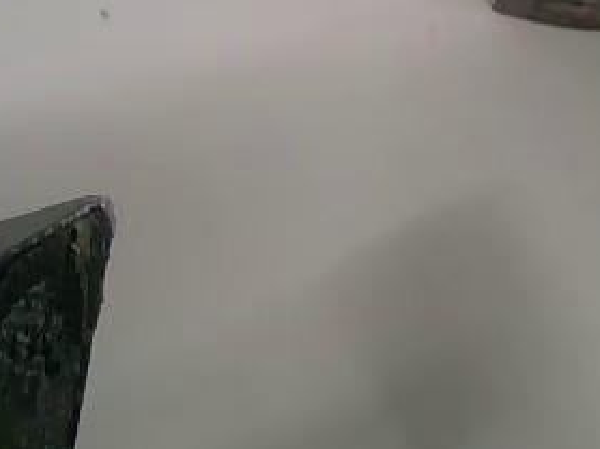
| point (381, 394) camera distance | 5.5 inches |
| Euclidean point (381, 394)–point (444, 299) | 0.8 inches |
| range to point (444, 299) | 5.9 inches |
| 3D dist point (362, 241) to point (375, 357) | 0.9 inches |
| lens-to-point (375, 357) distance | 5.6 inches |
